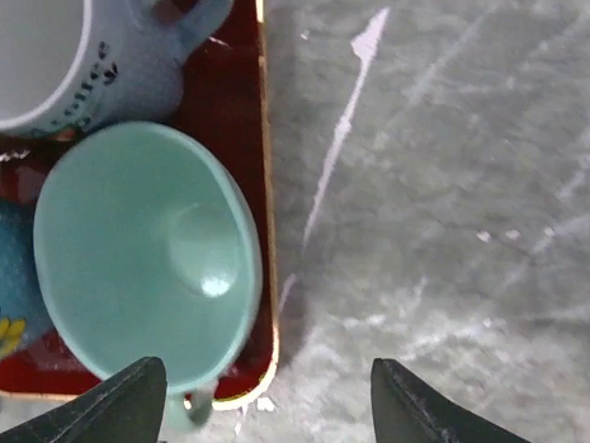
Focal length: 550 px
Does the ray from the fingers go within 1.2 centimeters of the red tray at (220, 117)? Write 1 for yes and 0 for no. 0
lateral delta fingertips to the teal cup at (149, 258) 5.5 centimeters left
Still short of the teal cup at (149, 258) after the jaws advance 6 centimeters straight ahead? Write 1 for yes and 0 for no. 1
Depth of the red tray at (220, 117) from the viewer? 24.0 centimeters
